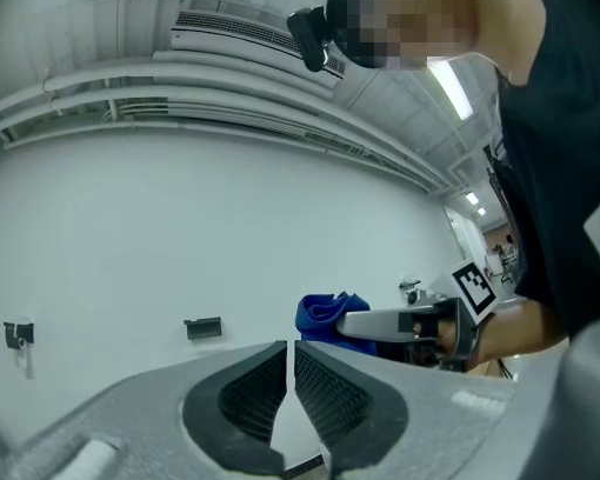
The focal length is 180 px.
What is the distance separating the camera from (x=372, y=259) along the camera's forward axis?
1.48m

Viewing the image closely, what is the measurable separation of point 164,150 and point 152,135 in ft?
0.71

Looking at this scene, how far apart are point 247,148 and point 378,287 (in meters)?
1.58

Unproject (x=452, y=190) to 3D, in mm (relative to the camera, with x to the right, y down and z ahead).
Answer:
(3078, -1059, 2964)

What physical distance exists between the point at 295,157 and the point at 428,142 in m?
2.08

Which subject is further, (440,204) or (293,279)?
(440,204)

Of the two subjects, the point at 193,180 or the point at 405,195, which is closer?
the point at 193,180

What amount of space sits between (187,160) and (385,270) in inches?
71.57

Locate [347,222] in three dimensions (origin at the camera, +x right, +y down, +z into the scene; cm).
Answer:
(41.2, -15.1, 152.1)

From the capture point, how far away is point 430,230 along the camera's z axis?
7.720 feet

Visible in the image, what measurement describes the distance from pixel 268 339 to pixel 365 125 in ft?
6.22

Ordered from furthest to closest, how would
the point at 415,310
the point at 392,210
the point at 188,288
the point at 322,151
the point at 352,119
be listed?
the point at 392,210 > the point at 322,151 > the point at 352,119 > the point at 188,288 > the point at 415,310

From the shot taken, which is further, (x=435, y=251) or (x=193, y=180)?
(x=435, y=251)

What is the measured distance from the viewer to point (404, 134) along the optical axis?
2005 millimetres

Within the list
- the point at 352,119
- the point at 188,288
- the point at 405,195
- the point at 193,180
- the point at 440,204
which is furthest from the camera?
the point at 440,204

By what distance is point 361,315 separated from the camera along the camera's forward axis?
0.492 ft

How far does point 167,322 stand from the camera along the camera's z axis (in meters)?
0.68

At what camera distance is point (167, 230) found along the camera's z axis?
2.824ft

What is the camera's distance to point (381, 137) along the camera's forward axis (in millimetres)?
1629

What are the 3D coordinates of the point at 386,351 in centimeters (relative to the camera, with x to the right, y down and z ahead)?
(9.3, 11.7, 15.9)

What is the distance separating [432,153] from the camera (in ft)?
7.63

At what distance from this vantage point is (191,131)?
1.20m

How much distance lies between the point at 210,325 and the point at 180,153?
1185 mm
